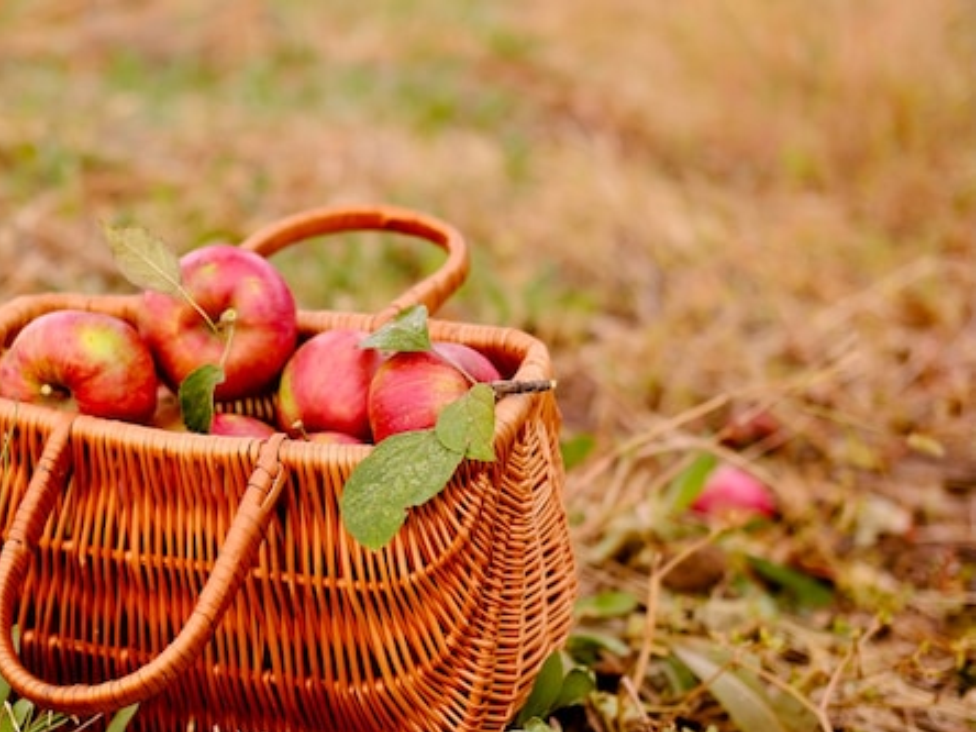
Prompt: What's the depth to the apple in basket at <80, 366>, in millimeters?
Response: I'd say 990 millimeters.

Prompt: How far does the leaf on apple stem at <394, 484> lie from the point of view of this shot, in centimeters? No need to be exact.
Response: 91 centimeters or so.

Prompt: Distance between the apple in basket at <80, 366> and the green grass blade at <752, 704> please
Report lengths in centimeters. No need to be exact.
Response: About 43 centimeters apart.

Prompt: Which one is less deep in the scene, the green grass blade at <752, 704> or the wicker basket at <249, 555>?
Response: The wicker basket is closer to the camera.

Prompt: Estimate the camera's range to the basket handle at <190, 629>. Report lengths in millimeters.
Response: About 916 millimeters from the camera.

